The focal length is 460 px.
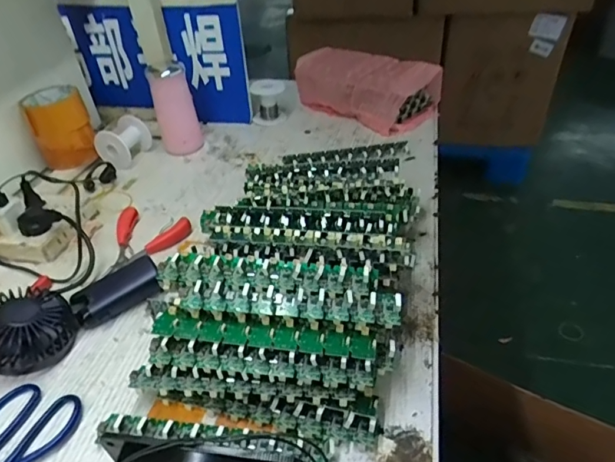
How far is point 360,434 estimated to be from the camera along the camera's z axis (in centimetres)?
37.3

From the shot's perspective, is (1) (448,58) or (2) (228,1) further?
(1) (448,58)

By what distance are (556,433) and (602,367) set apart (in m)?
0.465

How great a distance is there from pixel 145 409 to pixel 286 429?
12.9 centimetres

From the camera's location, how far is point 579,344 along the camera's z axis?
123.2cm

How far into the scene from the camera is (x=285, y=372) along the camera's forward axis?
1.269ft

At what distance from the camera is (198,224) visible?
59.8 centimetres

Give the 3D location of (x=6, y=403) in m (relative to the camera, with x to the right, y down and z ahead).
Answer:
(-0.270, 0.155, 0.412)

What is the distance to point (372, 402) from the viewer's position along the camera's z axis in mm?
385

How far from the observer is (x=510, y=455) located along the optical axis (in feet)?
2.848

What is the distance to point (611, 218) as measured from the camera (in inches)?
65.73

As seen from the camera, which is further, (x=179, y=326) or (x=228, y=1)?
(x=228, y=1)

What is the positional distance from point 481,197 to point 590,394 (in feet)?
2.352

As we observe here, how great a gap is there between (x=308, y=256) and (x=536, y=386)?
109.5 cm

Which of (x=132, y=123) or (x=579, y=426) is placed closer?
(x=132, y=123)

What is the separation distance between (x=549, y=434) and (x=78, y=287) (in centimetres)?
82.8

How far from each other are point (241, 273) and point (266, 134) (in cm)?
41.4

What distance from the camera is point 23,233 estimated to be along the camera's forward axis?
565mm

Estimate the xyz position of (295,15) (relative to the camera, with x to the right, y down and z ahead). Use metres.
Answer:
(-0.038, -0.683, 1.454)

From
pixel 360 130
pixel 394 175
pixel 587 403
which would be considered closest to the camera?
pixel 394 175

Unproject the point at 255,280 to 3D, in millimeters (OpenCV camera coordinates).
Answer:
(-47, 45, 414)

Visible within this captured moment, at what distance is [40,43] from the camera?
0.706 m

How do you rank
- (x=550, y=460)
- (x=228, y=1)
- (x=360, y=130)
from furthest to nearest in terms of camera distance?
(x=550, y=460) → (x=360, y=130) → (x=228, y=1)
